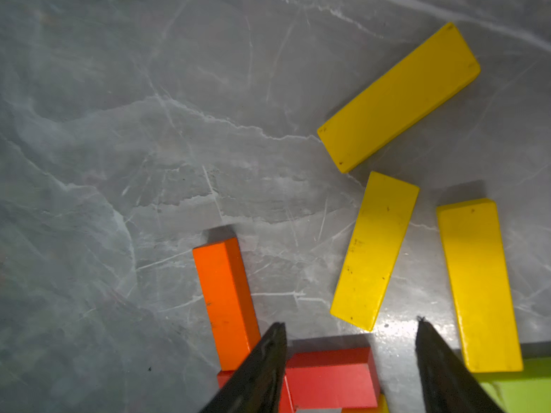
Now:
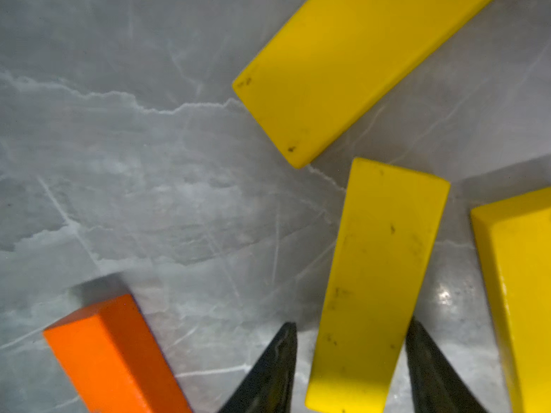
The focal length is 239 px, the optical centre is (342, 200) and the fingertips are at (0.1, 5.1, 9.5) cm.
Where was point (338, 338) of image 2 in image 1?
[353, 269]
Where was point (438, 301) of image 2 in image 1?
[416, 263]
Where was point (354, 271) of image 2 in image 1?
[365, 230]
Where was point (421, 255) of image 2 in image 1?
[402, 224]
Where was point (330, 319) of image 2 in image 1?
[350, 257]
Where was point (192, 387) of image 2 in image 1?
[259, 303]
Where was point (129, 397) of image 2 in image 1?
[229, 296]
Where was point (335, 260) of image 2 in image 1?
[355, 227]
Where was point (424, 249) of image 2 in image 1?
[404, 221]
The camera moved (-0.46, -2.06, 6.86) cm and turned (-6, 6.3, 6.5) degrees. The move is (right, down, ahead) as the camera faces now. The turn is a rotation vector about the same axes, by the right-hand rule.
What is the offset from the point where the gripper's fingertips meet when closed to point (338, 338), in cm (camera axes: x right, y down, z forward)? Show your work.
In image 1: (353, 269)
Lens distortion: small
With the camera's turn undone = (353, 269) rotated by (6, -6.3, -6.5) degrees = (333, 242)
Shift in y = 242 − 338 = -96 px
Pixels from centre = 242 − 200 = 42 px
Depth = (focal length × move down − pixels from centre × move ahead) ÷ shift = (239 × (-2.06) − 42 × 6.86) ÷ (-96) = (-492.34 − 288.12) ÷ (-96) = -780.46 ÷ (-96) = 8.1 cm
Right of the camera ≈ -0.2 cm
Down from the camera ≈ 4.4 cm
From the fingertips = (right, down, depth) − fingertips = (-0.2, 4.4, 8.1) − (0.1, 5.1, 9.5) = (-0.3, -0.7, -1.4) cm
Between the fingers? maybe
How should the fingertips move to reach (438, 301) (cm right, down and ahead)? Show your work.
In image 1: (416, 263)
Lens distortion: small
With the camera's turn undone = (416, 263) rotated by (6, -6.3, -6.5) degrees = (392, 229)
Shift in y = 229 − 301 = -72 px
Pixels from centre = 229 − 200 = 29 px
Depth = (focal length × move down − pixels from centre × move ahead) ÷ shift = (239 × (-2.06) − 29 × 6.86) ÷ (-72) = (-492.34 − 198.94) ÷ (-72) = -691.28 ÷ (-72) = 9.6 cm
Right of the camera ≈ 3.8 cm
Down from the camera ≈ 3.8 cm
From the fingertips = (right, down, depth) − fingertips = (3.8, 3.8, 9.6) − (0.1, 5.1, 9.5) = (3.7, -1.3, 0.1) cm
Between the fingers? maybe
